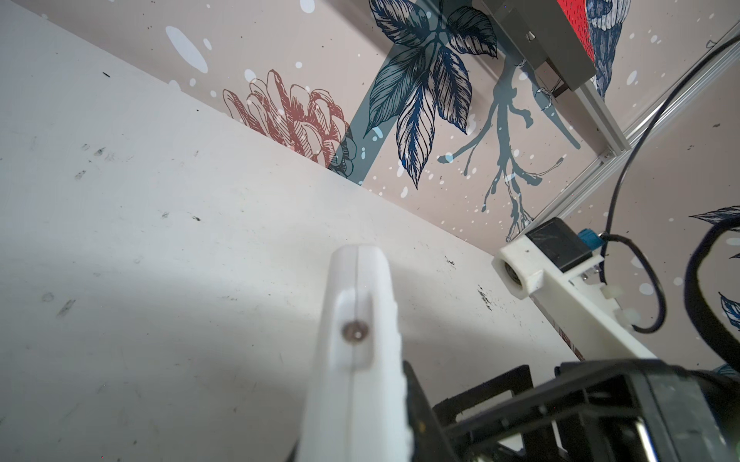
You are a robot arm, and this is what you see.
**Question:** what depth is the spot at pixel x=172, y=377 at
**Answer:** 15.1 cm.

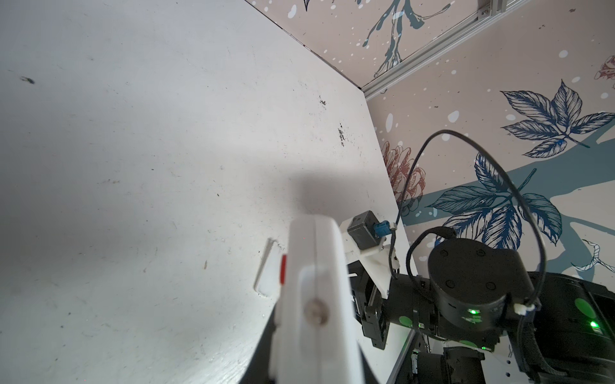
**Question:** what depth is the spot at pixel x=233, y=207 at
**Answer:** 26.4 cm.

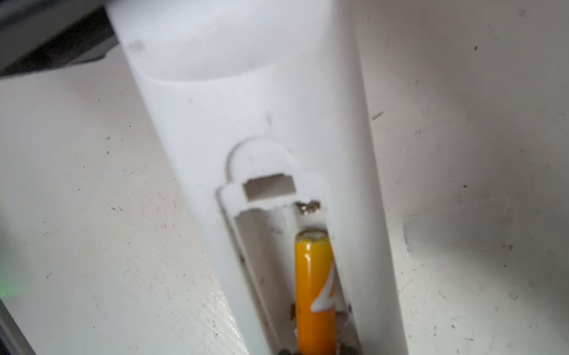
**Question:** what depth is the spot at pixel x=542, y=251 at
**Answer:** 18.1 cm.

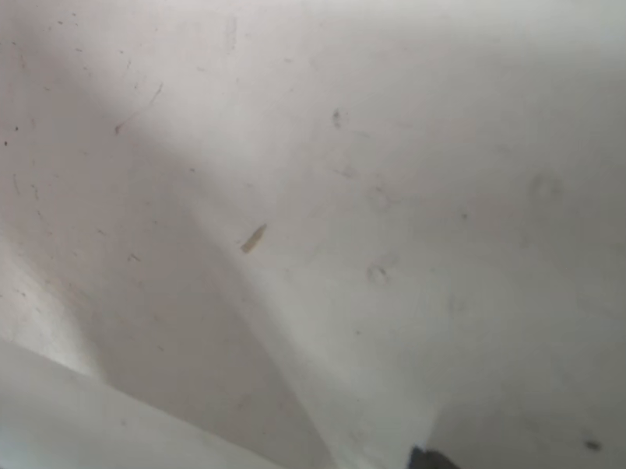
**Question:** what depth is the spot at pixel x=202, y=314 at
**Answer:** 13.2 cm.

